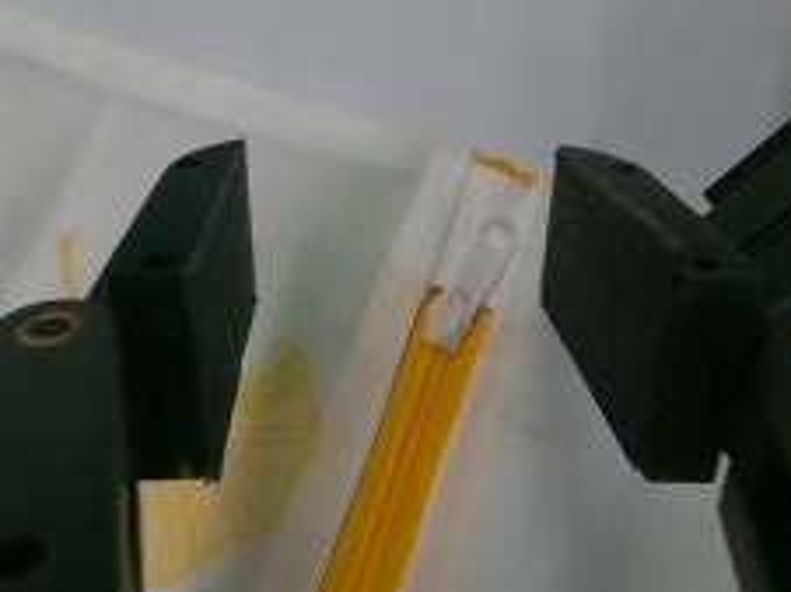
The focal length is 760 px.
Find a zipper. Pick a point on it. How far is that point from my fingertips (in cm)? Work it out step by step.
Where the fingertips would meet: pixel (418, 238), depth ~ 11.2 cm
Zipper: pixel (358, 586), depth ~ 11.8 cm
Forward = object depth - fingertip depth = 11.8 - 11.2 = 0.6 cm
Right of the fingertips ~ -0.9 cm
Down from the fingertips ~ 5.4 cm
Straight-line distance = sqrt(forward**2 + right**2 + down**2) = sqrt(0.6**2 + (-0.9)**2 + 5.4**2) = 5.5 cm
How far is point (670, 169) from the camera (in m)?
0.149
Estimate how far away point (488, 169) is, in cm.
14.6
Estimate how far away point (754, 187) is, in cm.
11.3
